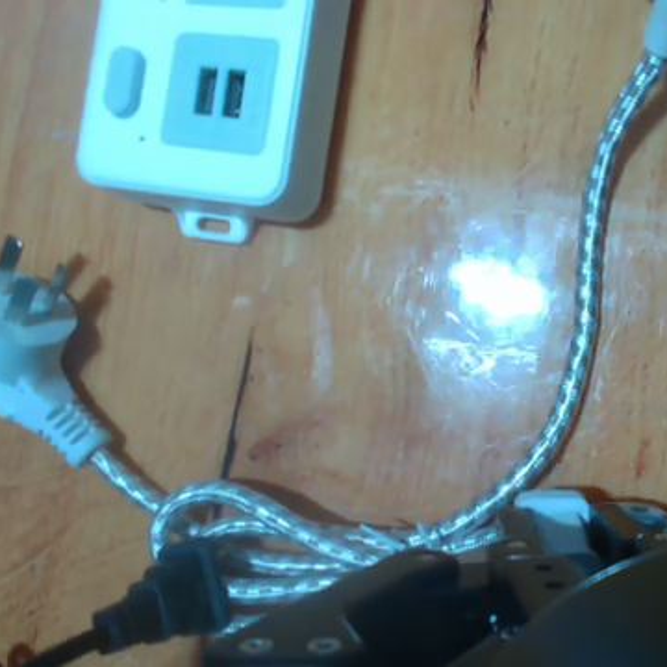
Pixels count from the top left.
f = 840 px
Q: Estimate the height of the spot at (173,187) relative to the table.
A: 3.2 centimeters.
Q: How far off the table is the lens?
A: 25.2 centimeters.
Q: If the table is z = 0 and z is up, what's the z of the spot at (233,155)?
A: 3.2 centimeters.
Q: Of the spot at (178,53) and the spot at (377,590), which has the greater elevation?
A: The spot at (377,590).
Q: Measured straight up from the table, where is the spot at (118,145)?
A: 3.4 centimeters.
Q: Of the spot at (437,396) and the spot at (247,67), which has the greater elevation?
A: The spot at (247,67).
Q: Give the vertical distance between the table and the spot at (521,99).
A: 0.0 centimeters.
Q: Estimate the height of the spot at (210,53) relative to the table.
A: 3.3 centimeters.
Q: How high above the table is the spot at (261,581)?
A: 1.8 centimeters.
